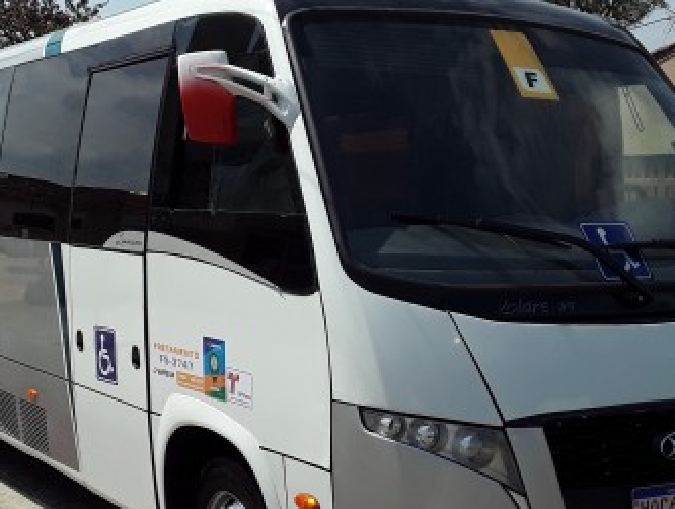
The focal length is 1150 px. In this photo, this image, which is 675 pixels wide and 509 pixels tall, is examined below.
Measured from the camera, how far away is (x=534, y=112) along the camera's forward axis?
16.1 ft

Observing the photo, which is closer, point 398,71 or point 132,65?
point 398,71

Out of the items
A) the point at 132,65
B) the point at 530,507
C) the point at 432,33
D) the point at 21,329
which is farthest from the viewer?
the point at 21,329

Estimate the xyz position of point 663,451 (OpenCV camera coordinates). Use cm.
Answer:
(120, 73, 432)

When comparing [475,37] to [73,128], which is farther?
[73,128]

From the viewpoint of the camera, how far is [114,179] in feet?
19.5

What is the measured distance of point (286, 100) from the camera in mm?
4535

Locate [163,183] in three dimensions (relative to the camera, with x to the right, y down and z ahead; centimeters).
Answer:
(-83, -34, 544)

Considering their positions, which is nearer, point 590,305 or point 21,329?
point 590,305

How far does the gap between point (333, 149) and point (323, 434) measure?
109 centimetres

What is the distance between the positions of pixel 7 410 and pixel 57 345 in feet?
3.85

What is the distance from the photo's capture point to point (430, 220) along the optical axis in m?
4.41

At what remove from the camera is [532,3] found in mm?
5555

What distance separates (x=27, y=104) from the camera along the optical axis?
7.22 m

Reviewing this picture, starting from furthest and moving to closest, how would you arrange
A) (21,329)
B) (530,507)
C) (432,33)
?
(21,329), (432,33), (530,507)

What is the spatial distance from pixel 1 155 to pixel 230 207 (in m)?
3.16

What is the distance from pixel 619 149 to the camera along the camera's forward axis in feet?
16.5

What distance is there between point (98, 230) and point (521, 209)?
8.12ft

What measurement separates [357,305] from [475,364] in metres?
0.47

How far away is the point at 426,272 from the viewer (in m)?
4.22

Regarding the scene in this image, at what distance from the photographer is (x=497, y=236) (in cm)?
443

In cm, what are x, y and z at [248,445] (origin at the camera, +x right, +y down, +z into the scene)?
(-37, 78, 470)

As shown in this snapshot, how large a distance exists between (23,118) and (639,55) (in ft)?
12.4
